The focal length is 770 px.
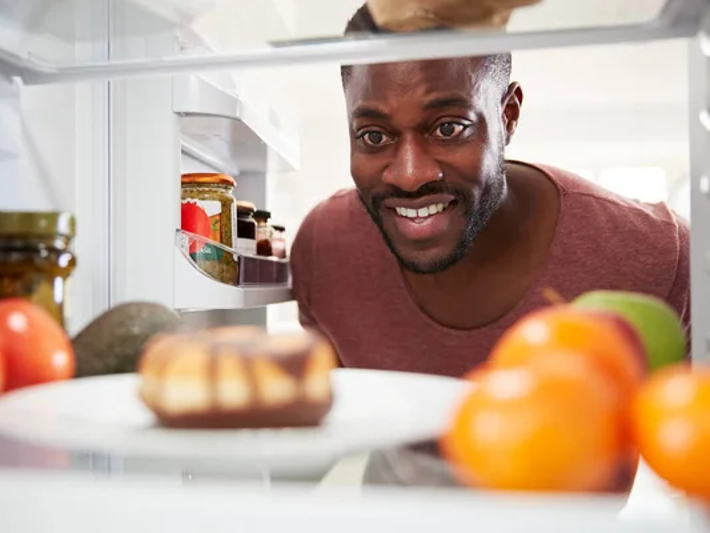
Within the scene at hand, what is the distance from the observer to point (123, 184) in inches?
43.6

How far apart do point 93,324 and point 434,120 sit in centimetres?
76

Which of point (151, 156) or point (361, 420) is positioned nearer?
point (361, 420)

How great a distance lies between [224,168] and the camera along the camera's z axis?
170 centimetres

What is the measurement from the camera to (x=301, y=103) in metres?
4.24

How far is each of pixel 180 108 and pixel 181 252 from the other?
22cm

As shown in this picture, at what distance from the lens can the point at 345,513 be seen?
0.33 metres

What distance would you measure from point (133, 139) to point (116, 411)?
2.22ft

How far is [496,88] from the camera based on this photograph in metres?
1.51

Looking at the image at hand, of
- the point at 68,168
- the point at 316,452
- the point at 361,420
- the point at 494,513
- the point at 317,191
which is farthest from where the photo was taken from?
the point at 317,191

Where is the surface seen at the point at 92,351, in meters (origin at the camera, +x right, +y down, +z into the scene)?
(-0.24, 0.08, 0.71)

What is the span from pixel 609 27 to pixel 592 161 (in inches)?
180

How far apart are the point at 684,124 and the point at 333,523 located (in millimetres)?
4958

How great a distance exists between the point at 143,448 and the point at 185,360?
62 millimetres

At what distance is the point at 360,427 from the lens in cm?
48

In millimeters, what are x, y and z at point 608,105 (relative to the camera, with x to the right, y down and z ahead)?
(1596, -1013, 4847)

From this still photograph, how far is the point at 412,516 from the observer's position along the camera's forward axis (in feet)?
1.06

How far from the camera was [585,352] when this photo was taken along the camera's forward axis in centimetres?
41

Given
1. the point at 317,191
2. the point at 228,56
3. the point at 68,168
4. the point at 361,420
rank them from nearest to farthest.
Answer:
the point at 361,420, the point at 228,56, the point at 68,168, the point at 317,191

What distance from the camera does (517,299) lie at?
1571 millimetres

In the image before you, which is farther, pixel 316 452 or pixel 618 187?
pixel 618 187

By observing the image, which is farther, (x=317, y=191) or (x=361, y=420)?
(x=317, y=191)

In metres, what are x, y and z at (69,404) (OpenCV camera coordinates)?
(-0.20, 0.10, 0.53)
